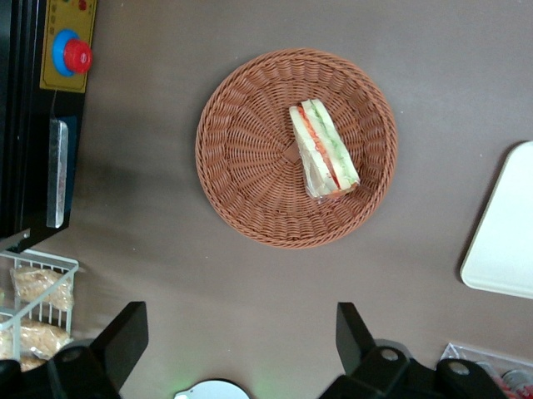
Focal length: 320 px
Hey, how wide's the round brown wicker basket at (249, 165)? 289 millimeters.
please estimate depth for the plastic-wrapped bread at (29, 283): 576 millimeters.
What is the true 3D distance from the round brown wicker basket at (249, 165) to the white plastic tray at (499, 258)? 464 millimeters.
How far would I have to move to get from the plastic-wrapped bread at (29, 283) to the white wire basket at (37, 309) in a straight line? 81 millimeters.
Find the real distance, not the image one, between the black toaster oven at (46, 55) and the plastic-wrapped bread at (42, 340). 523 millimeters.
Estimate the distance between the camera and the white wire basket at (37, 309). 623 millimeters.
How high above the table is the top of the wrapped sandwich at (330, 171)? 129 millimeters.
